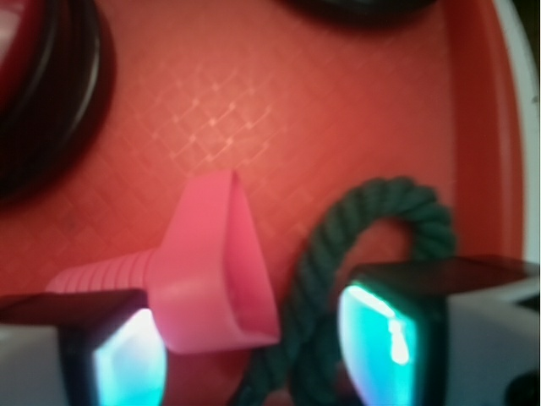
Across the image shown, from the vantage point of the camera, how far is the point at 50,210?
0.081 metres

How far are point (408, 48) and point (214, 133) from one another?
0.079 meters

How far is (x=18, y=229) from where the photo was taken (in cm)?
7.9

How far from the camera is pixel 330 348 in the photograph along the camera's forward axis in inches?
3.13

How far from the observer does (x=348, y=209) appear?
0.265ft

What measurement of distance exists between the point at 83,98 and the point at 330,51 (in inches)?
3.15

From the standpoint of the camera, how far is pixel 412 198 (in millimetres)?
82

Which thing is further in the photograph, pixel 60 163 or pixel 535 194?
pixel 535 194

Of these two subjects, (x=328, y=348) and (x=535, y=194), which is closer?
(x=328, y=348)

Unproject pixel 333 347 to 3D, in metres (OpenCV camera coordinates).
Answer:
(0.022, 0.041, 0.080)

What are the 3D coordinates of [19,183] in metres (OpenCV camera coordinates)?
(-0.068, -0.007, 0.074)

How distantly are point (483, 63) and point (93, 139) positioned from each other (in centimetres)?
13.5

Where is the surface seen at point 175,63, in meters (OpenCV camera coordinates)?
(-0.026, -0.046, 0.087)

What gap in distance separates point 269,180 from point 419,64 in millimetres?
72

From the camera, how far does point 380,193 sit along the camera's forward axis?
0.268 feet

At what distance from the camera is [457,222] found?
94mm

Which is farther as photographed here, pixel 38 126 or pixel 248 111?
pixel 248 111

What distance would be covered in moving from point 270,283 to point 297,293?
10 mm

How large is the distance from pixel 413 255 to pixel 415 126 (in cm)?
4.5

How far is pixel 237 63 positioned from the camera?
0.295 ft

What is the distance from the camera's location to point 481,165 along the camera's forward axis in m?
0.090
